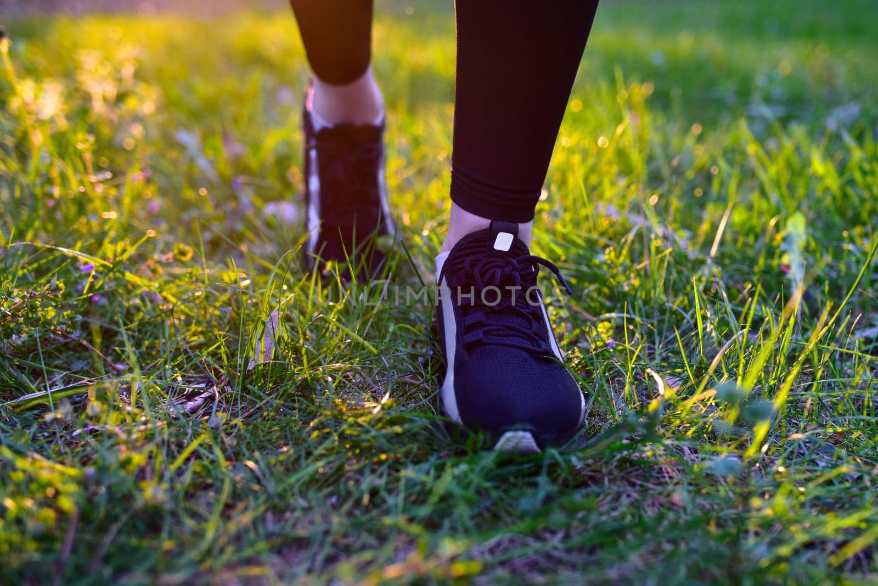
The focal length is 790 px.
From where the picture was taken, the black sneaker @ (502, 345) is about 56cm away.
